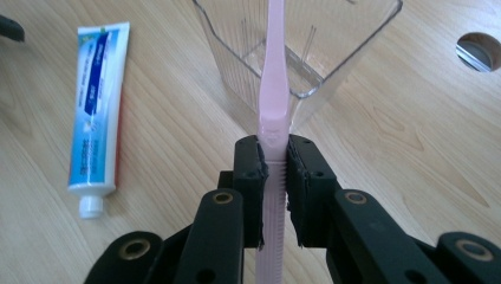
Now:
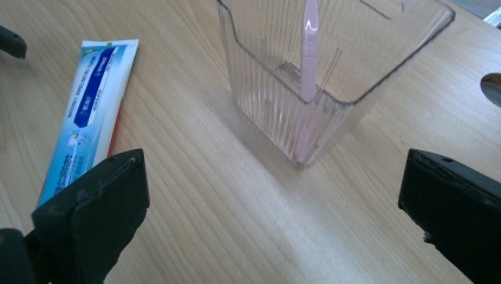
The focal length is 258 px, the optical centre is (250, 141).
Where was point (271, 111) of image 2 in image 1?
[251, 92]
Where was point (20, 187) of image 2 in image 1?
[51, 166]
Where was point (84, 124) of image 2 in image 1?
[93, 112]
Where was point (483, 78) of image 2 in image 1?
[461, 38]
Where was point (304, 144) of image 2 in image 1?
hidden
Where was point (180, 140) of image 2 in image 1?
[177, 118]
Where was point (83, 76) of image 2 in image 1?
[85, 66]
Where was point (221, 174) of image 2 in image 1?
[214, 146]
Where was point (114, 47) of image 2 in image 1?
[107, 33]
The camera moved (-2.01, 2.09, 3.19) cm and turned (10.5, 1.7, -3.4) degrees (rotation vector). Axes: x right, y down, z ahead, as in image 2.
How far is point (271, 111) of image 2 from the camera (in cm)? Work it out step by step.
Same point in image 1: (251, 92)
Lens distortion: small
Without the rotation = (251, 92) rotated by (-10.5, -1.7, 3.4) degrees = (245, 140)
Disparity in y = 140 - 111 = 29 px
Pixels from centre = 140 - 141 = -1 px
Depth = (focal length * move down - pixels from centre * move ahead) / disparity = (258 * 2.09 - (-1) * 3.19) / 29 = (539.22 - (-3.19)) / 29 = 542.41 / 29 = 18.7 cm
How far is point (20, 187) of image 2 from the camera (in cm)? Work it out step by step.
Same point in image 1: (51, 166)
Lens distortion: small
Without the rotation = (51, 166) rotated by (-10.5, -1.7, 3.4) degrees = (29, 203)
Disparity in y = 203 - 187 = 16 px
Pixels from centre = 203 - 141 = 62 px
Depth = (focal length * move down - pixels from centre * move ahead) / disparity = (258 * 2.09 - 62 * 3.19) / 16 = (539.22 - 197.78) / 16 = 341.44 / 16 = 21.3 cm
